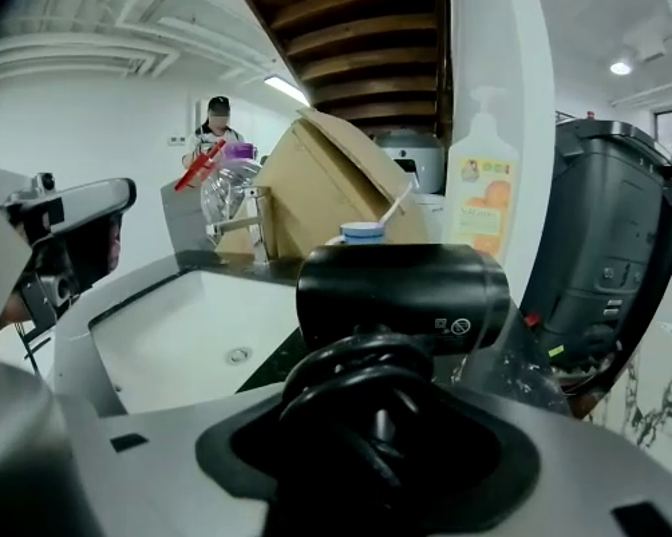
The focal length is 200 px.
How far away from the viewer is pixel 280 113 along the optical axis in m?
3.080

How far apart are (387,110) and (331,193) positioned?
80.63 inches

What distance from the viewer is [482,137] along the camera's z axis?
19.4 centimetres

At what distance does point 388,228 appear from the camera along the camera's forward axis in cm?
36.4

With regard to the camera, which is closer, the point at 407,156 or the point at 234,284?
the point at 234,284

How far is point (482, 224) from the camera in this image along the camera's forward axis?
22.0cm

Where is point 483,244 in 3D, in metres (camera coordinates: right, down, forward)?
(0.196, -0.036, 0.227)

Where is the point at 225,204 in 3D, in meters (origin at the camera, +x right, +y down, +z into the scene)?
(-0.325, -0.189, 0.560)

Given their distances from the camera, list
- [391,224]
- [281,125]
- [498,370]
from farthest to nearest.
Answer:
[281,125] → [391,224] → [498,370]

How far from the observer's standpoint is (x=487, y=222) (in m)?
0.215

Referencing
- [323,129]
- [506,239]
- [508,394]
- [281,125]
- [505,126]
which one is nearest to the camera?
[508,394]

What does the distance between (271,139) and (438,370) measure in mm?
3824

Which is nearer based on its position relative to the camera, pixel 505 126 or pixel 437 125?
pixel 505 126

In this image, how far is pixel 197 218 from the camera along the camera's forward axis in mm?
807

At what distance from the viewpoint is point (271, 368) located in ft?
0.572

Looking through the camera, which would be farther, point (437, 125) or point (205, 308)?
point (437, 125)

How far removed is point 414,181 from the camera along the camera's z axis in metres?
1.178

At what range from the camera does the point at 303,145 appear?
338 millimetres

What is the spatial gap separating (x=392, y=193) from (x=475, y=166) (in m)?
0.150

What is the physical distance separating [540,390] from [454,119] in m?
2.354

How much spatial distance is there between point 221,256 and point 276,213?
0.791ft

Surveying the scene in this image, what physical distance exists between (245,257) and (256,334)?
0.214 metres

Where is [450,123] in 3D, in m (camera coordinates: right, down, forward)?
(1.126, -1.549, 1.665)
